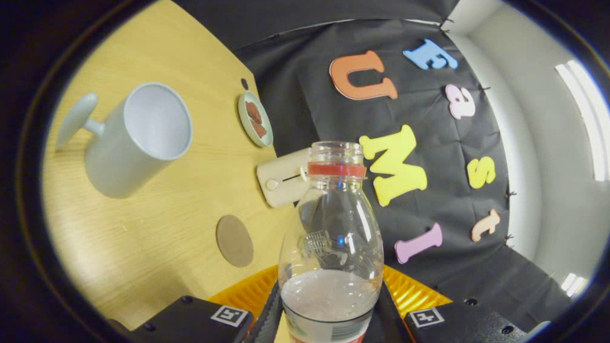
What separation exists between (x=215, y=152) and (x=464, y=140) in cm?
112.7

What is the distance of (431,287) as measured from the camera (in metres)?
0.814

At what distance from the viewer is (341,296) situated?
0.263 ft

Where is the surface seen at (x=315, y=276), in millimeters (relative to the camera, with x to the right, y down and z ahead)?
(4, 61, 87)

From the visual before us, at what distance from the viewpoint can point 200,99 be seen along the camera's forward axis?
335mm

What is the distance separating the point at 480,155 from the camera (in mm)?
804

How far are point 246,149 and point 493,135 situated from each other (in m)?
1.363

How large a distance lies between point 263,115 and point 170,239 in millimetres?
568

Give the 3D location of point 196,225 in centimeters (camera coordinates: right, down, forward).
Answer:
(-15.0, 7.9, 23.0)

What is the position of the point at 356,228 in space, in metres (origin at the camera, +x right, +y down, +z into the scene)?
(0.026, 0.033, 0.093)

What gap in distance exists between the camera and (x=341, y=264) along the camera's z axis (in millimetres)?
86

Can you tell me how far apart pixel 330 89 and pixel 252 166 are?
0.546 meters

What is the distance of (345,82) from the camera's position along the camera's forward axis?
2.575ft

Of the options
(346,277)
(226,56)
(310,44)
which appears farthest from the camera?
(310,44)

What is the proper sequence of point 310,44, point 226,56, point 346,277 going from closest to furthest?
point 346,277, point 226,56, point 310,44

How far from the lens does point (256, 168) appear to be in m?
0.509

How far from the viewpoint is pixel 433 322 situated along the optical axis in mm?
44

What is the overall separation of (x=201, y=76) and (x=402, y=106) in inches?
32.07

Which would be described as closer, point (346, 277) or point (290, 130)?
point (346, 277)

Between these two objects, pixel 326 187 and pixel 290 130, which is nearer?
pixel 326 187

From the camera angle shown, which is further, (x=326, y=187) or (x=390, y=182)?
(x=390, y=182)

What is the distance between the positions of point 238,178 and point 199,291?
0.905ft

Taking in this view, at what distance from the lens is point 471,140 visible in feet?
2.623
